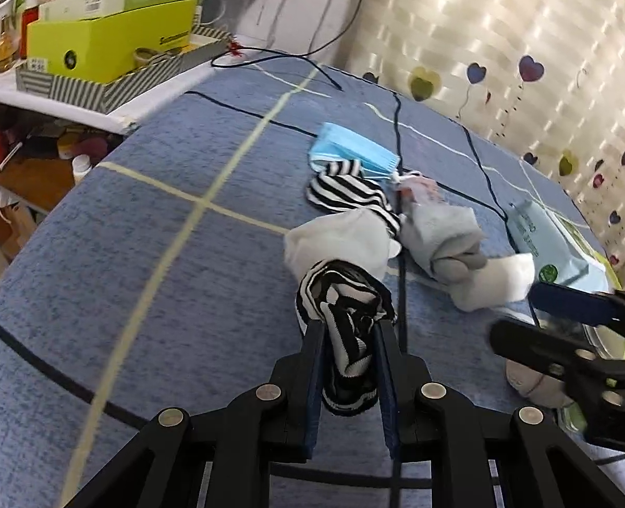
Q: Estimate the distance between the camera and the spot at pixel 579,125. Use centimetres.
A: The spot at pixel 579,125 sits about 55.5 cm away.
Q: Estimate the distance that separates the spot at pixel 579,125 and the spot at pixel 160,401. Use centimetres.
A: Roughly 95.1 cm in a straight line.
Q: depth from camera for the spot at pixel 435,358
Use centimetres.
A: Depth: 20.4 cm.
